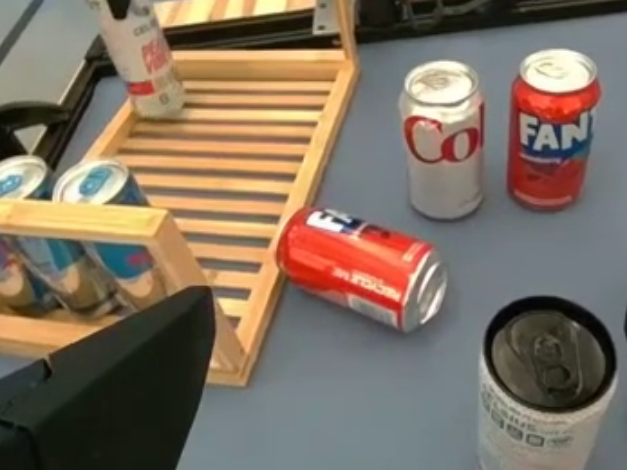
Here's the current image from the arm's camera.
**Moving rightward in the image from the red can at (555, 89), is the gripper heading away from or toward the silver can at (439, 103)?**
away from

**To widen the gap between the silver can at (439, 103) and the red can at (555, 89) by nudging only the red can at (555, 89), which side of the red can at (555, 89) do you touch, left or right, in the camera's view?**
left

